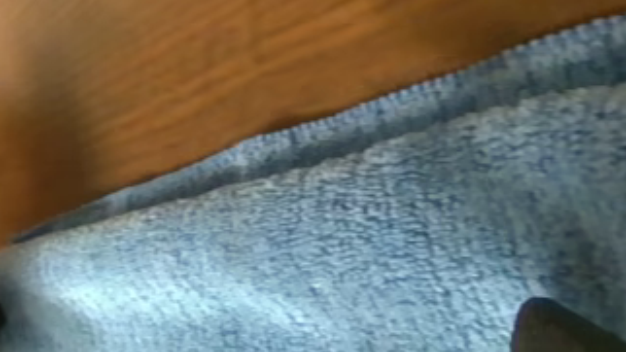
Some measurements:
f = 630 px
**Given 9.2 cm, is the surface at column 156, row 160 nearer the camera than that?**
no

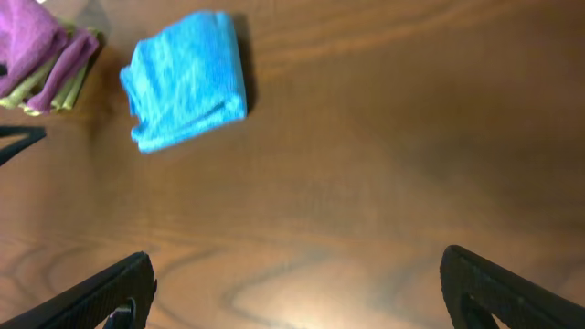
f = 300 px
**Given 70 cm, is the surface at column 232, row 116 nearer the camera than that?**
yes

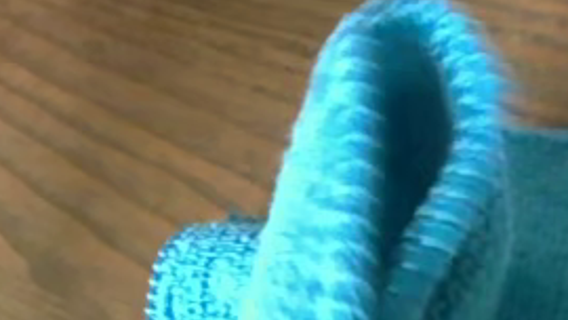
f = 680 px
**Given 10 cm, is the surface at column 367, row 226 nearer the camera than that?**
yes

